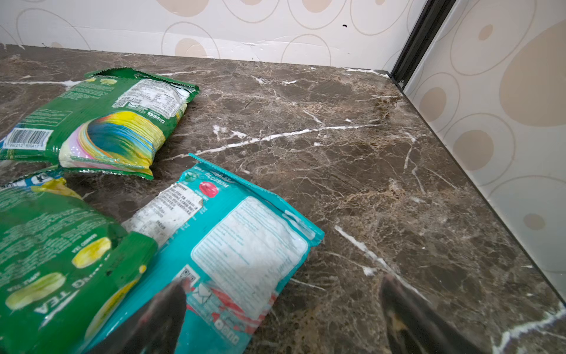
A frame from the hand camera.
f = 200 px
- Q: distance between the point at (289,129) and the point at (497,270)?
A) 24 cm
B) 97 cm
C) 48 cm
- A
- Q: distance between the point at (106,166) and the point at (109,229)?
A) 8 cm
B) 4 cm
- A
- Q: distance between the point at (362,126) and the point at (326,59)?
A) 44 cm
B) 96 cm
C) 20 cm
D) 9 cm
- C
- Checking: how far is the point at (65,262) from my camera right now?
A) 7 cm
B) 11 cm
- B
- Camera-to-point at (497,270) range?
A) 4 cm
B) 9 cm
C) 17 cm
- C
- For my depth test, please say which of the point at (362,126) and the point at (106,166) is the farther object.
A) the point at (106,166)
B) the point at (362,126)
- B
